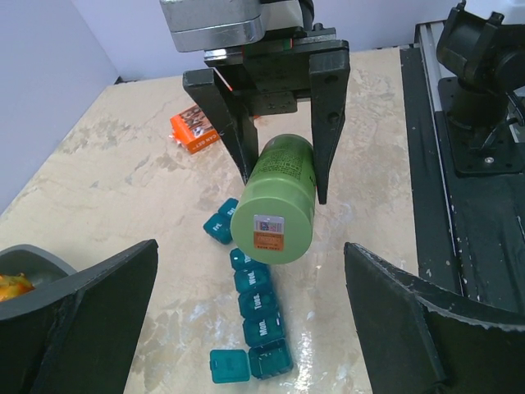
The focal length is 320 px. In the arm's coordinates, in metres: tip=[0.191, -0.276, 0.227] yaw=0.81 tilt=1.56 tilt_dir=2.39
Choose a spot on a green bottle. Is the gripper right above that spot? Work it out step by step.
Green bottle: pixel (272, 221)
Spot straight below the gripper: (322, 367)
Error right in the image ~ 0.005 m (measured parallel to the ground, though from here the point appears left of the landing spot)
Error up in the image ~ 0.034 m
Image right, in the arm's axes = (cos(yaw), sin(yaw)) = (cos(0.81), sin(0.81)) = (0.689, 0.724)
Image up, in the arm's axes = (-sin(yaw), cos(yaw)) = (-0.724, 0.689)
Move = error right * image right + error up * image up = 0.005 * (0.689, 0.724) + 0.034 * (-0.724, 0.689) = (-0.021, 0.027) m
Target = tip + move = (0.191, -0.276) + (-0.021, 0.027) = (0.170, -0.249) m
Distance to move = sqrt((-0.021)**2 + 0.027**2) = 0.034 m
Lined up (within 0.02 m)? 0.034 >= 0.02, so no
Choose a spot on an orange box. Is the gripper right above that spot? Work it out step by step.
Orange box: pixel (194, 131)
Spot straight below the gripper: (322, 367)
Error right in the image ~ -0.173 m
Error up in the image ~ 0.373 m
Image right, in the arm's axes = (cos(yaw), sin(yaw)) = (cos(0.81), sin(0.81)) = (0.689, 0.724)
Image up, in the arm's axes = (-sin(yaw), cos(yaw)) = (-0.724, 0.689)
Move = error right * image right + error up * image up = -0.173 * (0.689, 0.724) + 0.373 * (-0.724, 0.689) = (-0.389, 0.132) m
Target = tip + move = (0.191, -0.276) + (-0.389, 0.132) = (-0.198, -0.144) m
Distance to move = sqrt((-0.389)**2 + 0.132**2) = 0.411 m
Lined up (within 0.02 m)? 0.411 >= 0.02, so no
